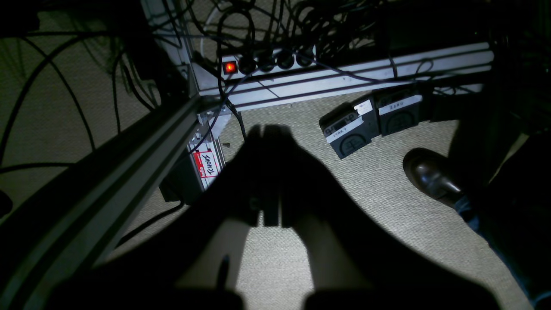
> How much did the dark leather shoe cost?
The photo can't tell us that.
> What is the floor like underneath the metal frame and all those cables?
The metal frame and cables are above a pale, carpet-like floor.
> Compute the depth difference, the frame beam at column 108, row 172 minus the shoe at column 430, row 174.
About -0.403 meters.
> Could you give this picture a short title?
Cables and Metal Frame from Above
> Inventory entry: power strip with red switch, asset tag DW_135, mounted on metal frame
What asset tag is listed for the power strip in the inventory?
The power strip's asset tag is listed as DW_135.
